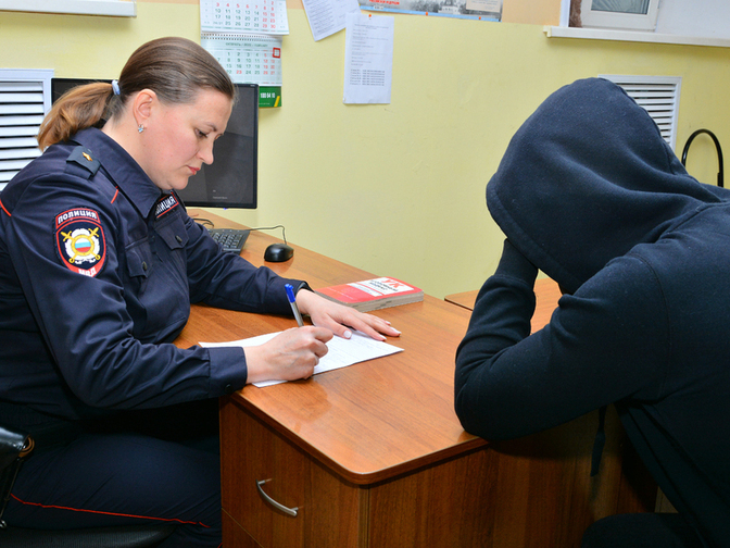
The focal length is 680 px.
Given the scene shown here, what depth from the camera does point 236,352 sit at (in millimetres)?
1158

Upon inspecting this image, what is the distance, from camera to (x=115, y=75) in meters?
2.21

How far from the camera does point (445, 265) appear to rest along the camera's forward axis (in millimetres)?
3171

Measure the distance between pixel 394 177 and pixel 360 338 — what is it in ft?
5.22

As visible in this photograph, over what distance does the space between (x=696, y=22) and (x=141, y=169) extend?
3.51 metres

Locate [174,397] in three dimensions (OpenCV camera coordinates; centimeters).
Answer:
(-31, 20, 112)

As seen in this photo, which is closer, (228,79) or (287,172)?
(228,79)

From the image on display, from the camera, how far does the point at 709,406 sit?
0.82m

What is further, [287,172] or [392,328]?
[287,172]

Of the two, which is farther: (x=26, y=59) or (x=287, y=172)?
(x=287, y=172)

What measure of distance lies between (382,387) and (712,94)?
3469mm

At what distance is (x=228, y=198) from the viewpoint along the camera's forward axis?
2.14 meters

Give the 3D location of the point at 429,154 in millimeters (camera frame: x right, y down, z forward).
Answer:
(281, -517, 2955)

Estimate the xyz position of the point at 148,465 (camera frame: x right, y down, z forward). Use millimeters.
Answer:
(-378, 335, 1202)

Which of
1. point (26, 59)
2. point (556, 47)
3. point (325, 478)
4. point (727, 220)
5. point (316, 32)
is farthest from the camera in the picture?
point (556, 47)

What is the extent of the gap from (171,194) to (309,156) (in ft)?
4.20

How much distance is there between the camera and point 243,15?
235 centimetres

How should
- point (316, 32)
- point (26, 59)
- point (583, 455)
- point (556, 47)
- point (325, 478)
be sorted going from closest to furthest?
point (325, 478) → point (583, 455) → point (26, 59) → point (316, 32) → point (556, 47)

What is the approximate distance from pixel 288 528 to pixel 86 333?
442 mm

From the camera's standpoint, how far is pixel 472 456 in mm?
1046

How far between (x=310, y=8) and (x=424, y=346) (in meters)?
1.61

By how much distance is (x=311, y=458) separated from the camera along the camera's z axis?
1011mm

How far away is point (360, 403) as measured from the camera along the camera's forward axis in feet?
3.60
